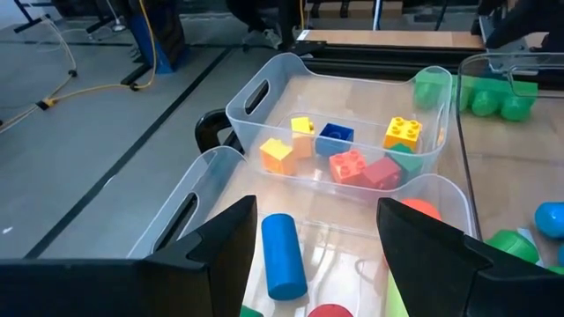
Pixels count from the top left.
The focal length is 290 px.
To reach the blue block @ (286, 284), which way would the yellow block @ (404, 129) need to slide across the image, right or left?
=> Left
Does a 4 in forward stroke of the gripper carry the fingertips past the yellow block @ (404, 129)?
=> Nope
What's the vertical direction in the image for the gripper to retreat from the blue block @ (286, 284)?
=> Up
